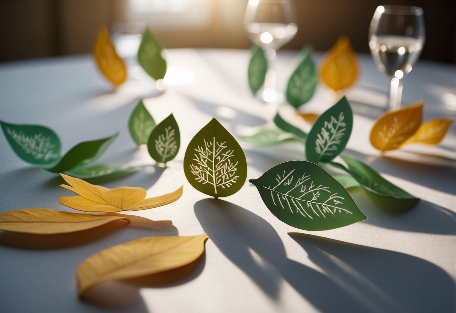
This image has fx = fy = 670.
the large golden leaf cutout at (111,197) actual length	10.8 cm
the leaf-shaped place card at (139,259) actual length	10.5 cm
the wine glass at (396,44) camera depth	96.6 cm
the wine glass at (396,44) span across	7.6 cm
